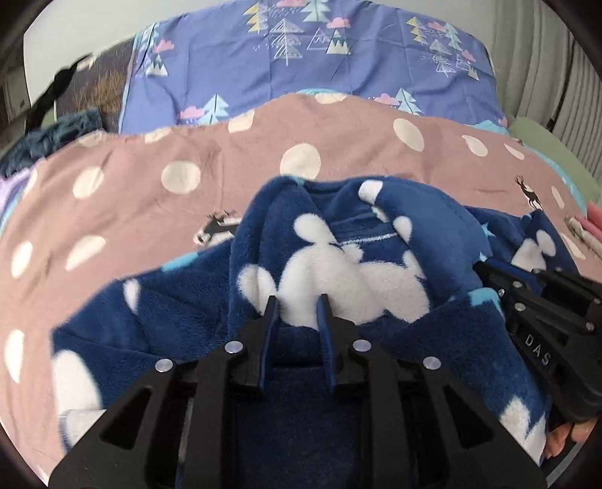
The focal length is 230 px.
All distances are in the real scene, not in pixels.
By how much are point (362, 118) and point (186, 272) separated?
1.199 ft

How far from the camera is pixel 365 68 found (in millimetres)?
564

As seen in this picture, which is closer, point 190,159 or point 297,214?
point 297,214

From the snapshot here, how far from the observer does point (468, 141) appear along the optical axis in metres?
0.366

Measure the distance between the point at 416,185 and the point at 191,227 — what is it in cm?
24.6

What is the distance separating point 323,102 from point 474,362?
449mm

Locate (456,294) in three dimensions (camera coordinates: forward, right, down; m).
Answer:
(0.113, 0.094, 0.030)

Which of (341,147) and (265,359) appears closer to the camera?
(265,359)

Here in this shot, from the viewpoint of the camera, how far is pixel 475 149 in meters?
0.358

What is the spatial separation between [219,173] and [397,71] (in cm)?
69.8

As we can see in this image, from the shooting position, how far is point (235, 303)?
112mm

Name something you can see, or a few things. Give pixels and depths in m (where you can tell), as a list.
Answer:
- small navy fleece garment (358, 263)
- green cushion (546, 143)
- pink dotted blanket (169, 195): 0.305 m

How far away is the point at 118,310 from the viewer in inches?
3.95

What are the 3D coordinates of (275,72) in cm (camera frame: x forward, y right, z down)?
(55.2, -7.5, -52.1)

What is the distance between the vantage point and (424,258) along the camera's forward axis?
0.144 meters

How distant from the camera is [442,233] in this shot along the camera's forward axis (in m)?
0.147

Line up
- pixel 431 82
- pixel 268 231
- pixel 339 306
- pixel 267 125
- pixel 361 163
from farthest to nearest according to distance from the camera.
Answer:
pixel 431 82, pixel 267 125, pixel 361 163, pixel 268 231, pixel 339 306

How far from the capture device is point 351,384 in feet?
0.209
